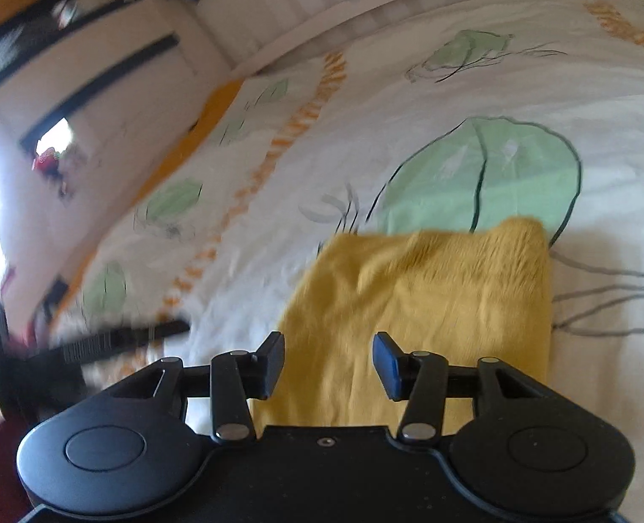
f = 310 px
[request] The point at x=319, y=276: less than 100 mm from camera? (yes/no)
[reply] No
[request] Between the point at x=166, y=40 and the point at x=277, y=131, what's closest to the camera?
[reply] Depth-wise, of the point at x=166, y=40 and the point at x=277, y=131, the nearer is the point at x=277, y=131.
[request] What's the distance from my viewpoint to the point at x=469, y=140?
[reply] The distance between the camera and the point at x=469, y=140 comes out to 321 mm.
